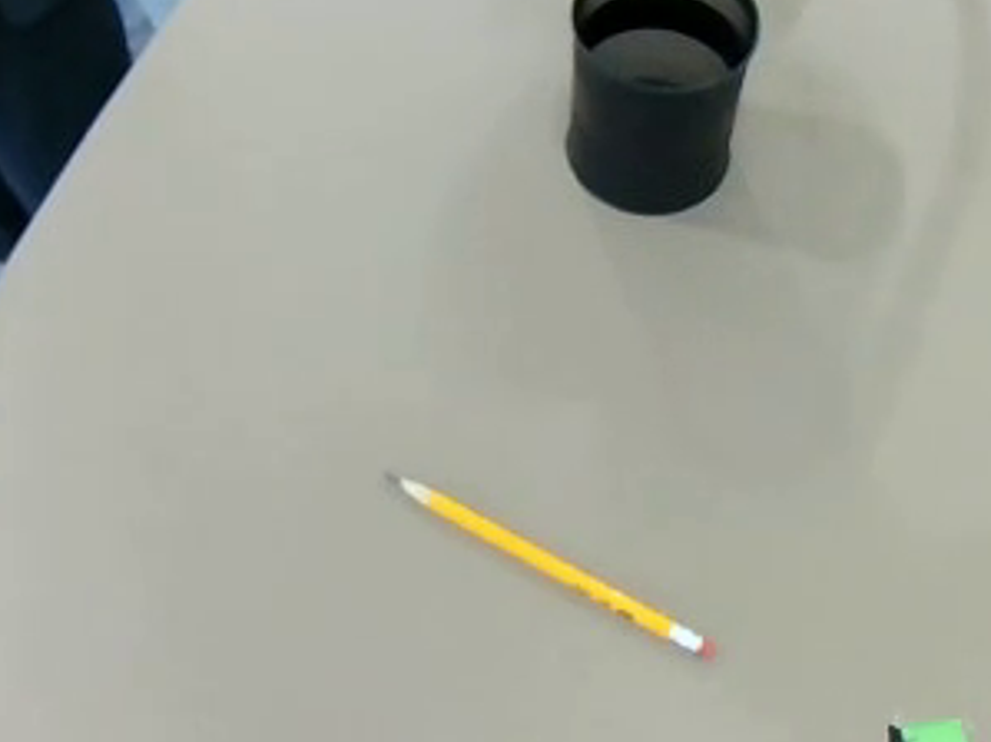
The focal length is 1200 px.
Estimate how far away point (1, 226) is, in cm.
142.3
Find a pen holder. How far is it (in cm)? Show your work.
Location: (664, 24)
Edges: (576, 80), (742, 84)
Span in pixels = √((742 - 576)² + (84 - 80)²) = 166 px
True span ≈ 7.2 cm
Depth = focal length · true span / span in pixels = 1200 · 7.2 / 166 = 52.0 cm
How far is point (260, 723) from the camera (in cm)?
49.0
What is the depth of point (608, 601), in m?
0.504
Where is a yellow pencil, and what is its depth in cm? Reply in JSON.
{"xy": [429, 498], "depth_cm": 52.1}
